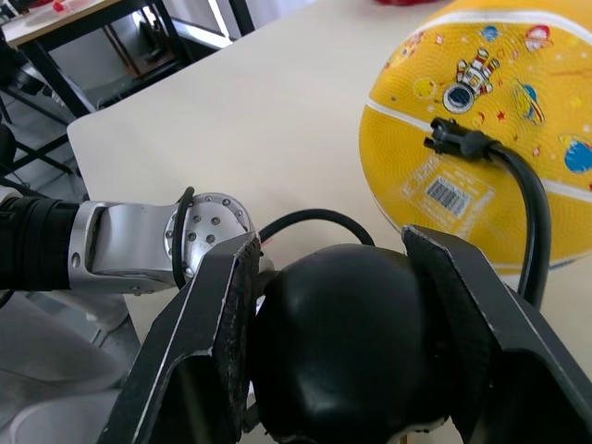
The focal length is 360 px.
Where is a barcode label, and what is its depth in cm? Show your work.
Location: (442, 190)
Edge pixels: (432, 183), (465, 207)
Span in the image = √((465 - 432)² + (207 - 183)²) = 41 px
Real span ≈ 2.3 cm
Distance from the camera = focal length · real span / span in the image = 360 · 2.3 / 41 = 20.2 cm
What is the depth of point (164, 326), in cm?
6.2
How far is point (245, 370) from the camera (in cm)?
7.8
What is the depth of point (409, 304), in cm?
7.4
